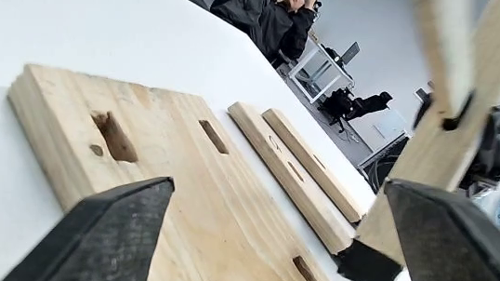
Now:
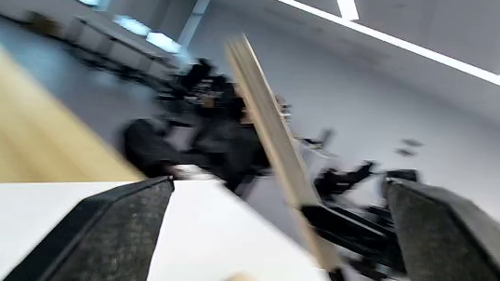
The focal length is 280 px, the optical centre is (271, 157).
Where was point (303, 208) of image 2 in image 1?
moved
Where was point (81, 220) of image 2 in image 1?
on the gripper
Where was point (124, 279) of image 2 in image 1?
on the gripper
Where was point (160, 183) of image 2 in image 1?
on the gripper
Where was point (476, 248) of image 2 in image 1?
on the gripper
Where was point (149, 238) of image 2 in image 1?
on the gripper
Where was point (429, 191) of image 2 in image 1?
on the gripper
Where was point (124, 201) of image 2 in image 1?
on the gripper
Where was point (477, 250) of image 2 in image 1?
on the gripper
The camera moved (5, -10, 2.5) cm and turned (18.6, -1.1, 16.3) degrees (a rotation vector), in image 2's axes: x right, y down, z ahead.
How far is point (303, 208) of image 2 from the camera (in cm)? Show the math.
In image 1: it moved, so can't triangulate
Estimated depth ≈ 25.4 cm
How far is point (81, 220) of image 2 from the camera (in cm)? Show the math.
In image 1: it moves with the camera, so can't triangulate
Estimated depth ≈ 6.0 cm
